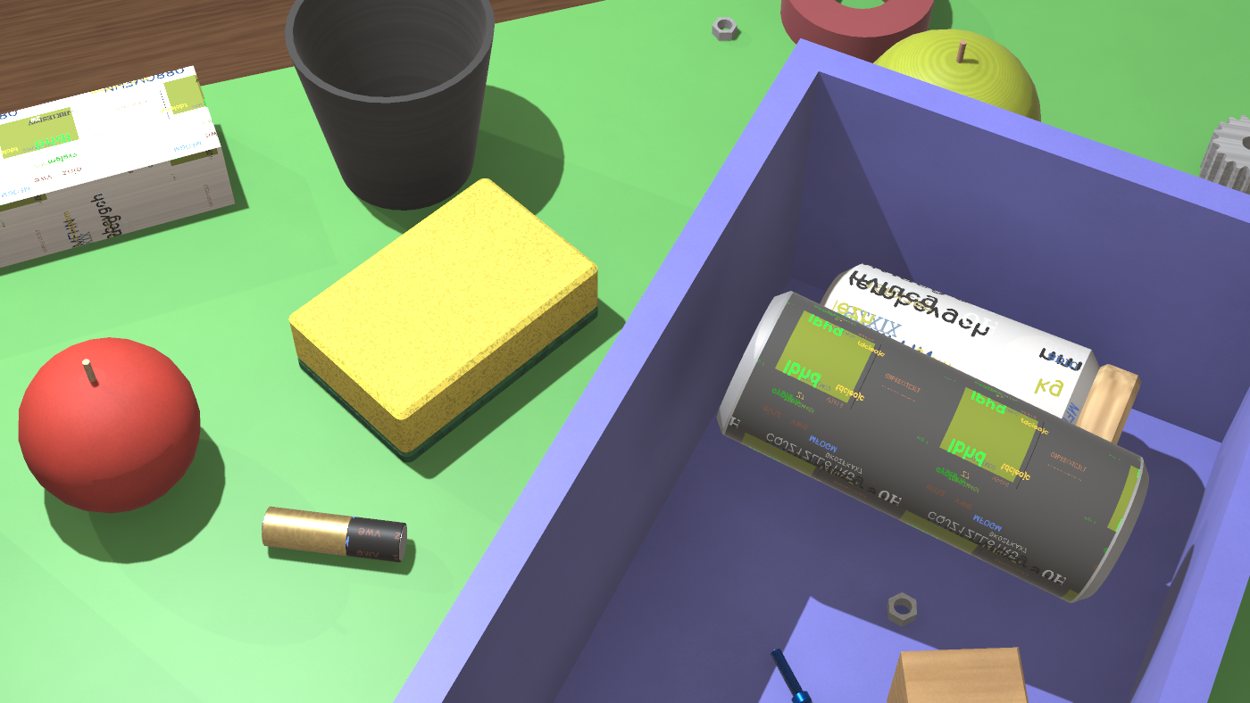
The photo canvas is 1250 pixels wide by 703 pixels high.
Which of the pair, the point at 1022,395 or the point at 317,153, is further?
the point at 317,153

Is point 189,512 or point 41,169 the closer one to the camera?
point 189,512

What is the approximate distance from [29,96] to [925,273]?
118.1 centimetres

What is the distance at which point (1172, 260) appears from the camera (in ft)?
2.110

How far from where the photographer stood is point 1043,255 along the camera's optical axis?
67.1 centimetres

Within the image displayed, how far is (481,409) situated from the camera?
71.3cm

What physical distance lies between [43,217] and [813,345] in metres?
0.324

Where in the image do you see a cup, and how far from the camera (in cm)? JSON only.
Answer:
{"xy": [390, 61], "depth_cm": 78.0}

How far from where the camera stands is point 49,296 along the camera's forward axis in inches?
29.20

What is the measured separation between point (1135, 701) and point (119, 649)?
0.345 metres

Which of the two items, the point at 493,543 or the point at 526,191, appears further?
the point at 526,191

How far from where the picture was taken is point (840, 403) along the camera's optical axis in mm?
595

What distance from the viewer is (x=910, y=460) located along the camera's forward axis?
593mm

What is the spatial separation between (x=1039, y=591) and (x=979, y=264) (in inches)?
4.76

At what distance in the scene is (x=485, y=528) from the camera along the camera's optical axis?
2.238 ft

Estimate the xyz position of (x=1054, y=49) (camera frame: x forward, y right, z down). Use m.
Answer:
(0.828, 0.190, -0.134)

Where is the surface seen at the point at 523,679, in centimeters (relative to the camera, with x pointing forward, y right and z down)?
(58.8, -3.2, 10.3)

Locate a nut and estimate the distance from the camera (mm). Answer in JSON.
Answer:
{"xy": [726, 24], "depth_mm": 832}

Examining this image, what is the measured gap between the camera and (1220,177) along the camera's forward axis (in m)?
0.769
